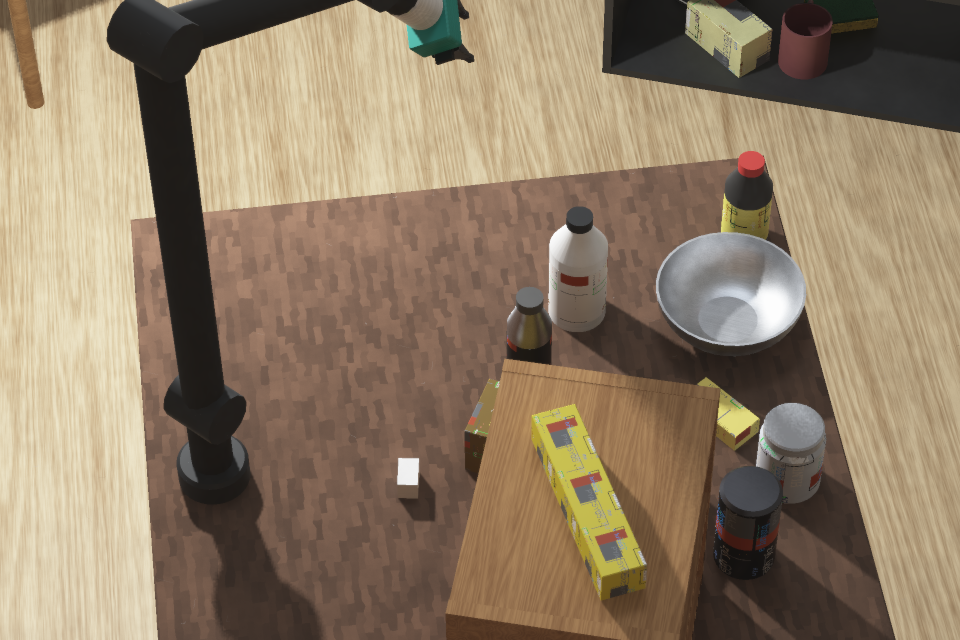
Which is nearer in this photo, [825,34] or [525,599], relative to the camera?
[525,599]

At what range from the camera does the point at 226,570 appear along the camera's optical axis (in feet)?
9.61

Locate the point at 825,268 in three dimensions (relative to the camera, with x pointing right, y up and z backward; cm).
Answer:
(53.0, 7.9, -420.0)

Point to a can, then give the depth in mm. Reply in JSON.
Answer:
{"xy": [747, 522], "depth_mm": 2832}

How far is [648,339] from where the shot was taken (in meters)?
3.13

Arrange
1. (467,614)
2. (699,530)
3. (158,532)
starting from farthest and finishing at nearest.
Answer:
(158,532), (699,530), (467,614)

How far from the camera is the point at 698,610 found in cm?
289.2

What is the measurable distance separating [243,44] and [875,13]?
104.4cm

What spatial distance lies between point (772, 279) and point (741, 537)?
1.358 ft

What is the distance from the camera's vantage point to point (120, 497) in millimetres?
3929

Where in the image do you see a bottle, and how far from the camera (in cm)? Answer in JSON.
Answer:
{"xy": [578, 273], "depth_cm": 306.2}

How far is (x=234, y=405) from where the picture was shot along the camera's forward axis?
9.496 ft

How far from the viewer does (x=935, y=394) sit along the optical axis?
159.01 inches

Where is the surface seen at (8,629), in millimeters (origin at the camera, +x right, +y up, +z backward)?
(-652, -428, -3784)

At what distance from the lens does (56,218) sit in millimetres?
4279

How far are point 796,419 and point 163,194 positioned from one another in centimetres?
74.7

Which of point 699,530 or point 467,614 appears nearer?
point 467,614

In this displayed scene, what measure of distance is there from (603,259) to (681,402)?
16.79 inches

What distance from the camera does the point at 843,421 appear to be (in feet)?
13.15
